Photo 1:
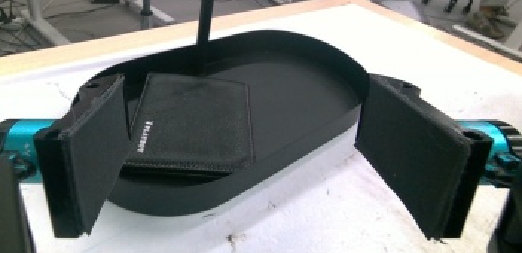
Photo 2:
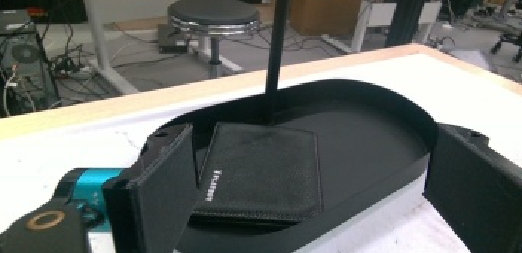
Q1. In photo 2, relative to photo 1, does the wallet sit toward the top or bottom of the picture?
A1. bottom

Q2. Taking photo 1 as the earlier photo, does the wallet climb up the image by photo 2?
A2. no

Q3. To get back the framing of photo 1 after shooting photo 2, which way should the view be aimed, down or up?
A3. down

